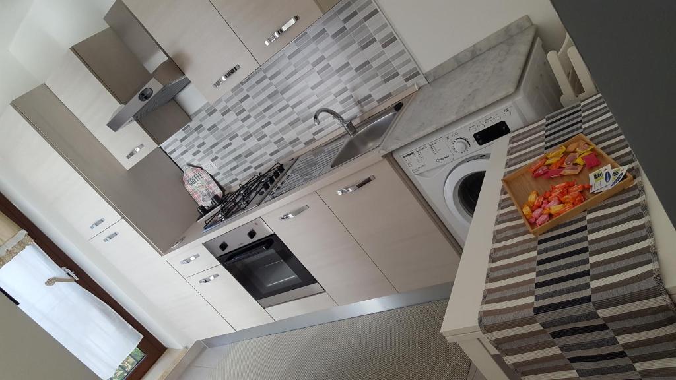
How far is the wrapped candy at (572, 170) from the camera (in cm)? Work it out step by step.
Edges: (562, 170), (581, 170)
Real size: about 4.7 cm
Apparent size = 581 - 562 = 19 px
Focal length: about 500 px
Distance from the camera = focal length * real size / apparent size = 500 * 4.7 / 19 = 123.7 cm
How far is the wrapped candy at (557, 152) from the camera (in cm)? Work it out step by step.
Edges: (548, 158), (565, 147)
Real size: about 5.7 cm
Apparent size = sqrt((565 - 548)^2 + (158 - 147)^2) = 20 px
Distance from the camera = focal length * real size / apparent size = 500 * 5.7 / 20 = 142.5 cm
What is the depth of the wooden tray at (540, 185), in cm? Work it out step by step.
Edges: (522, 219), (618, 164)
Real size: about 27.6 cm
Apparent size = sqrt((618 - 522)^2 + (219 - 164)^2) = 111 px
Distance from the camera = focal length * real size / apparent size = 500 * 27.6 / 111 = 124.3 cm
